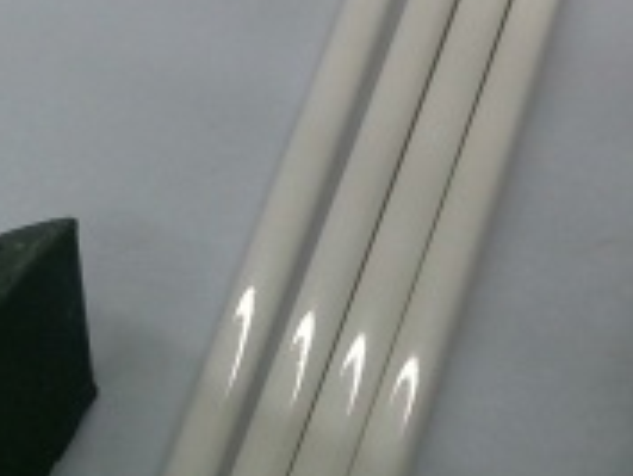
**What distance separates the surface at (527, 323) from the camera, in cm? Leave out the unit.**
10.4

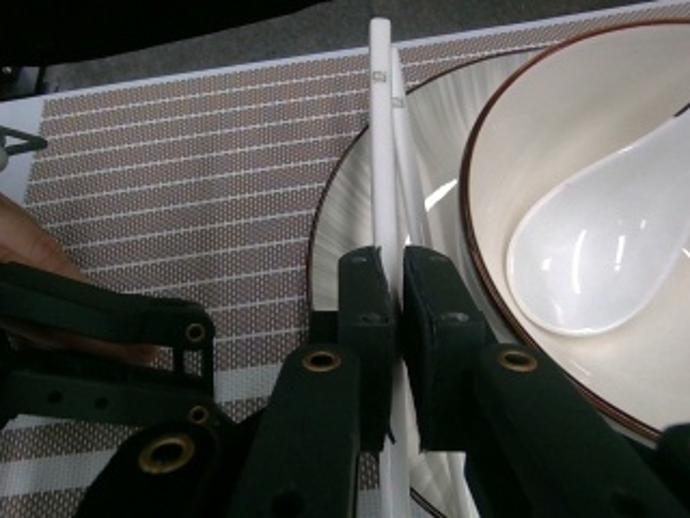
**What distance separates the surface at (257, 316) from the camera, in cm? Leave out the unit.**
18.1

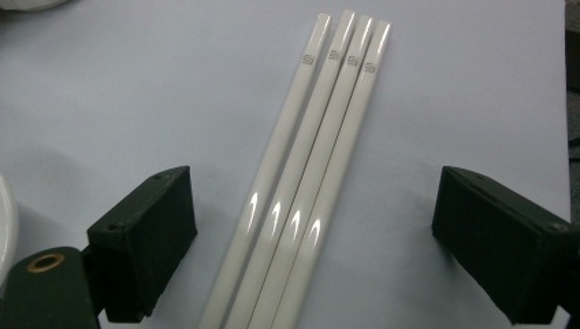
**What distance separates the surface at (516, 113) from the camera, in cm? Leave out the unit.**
12.3

